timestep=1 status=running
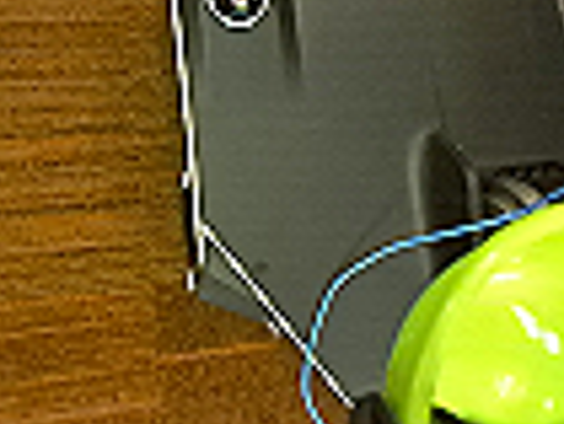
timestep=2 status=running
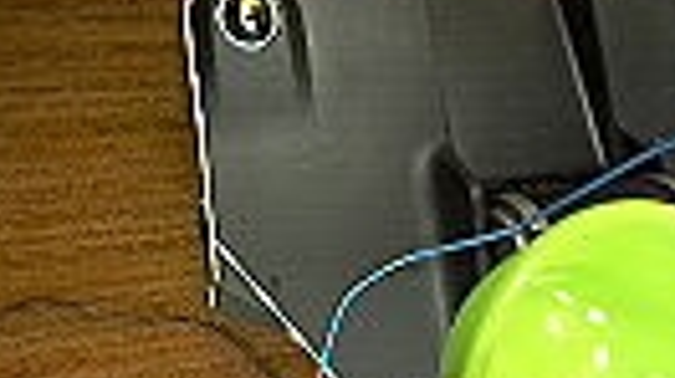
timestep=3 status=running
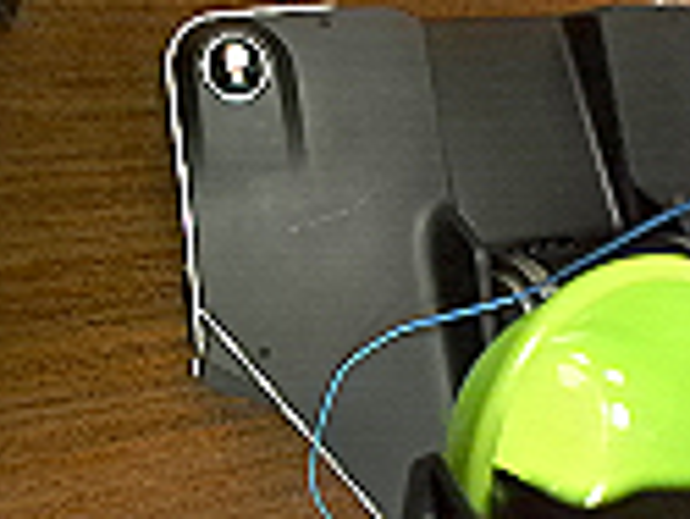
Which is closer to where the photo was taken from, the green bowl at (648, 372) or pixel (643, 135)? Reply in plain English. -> The green bowl at (648, 372) is closest.
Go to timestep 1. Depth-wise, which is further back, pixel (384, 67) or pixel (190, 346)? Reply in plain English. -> Pixel (190, 346) is deeper.
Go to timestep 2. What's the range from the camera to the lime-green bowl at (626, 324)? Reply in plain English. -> Roughly 0.142 metres.
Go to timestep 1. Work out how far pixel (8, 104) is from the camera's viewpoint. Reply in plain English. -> Its depth is about 0.695 metres.
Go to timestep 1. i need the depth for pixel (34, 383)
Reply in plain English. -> The depth is 0.742 metres.
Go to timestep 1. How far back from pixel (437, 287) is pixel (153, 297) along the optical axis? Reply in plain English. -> 0.603 metres more distance.
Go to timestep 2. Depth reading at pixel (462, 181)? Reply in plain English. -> About 0.411 metres from the camera.
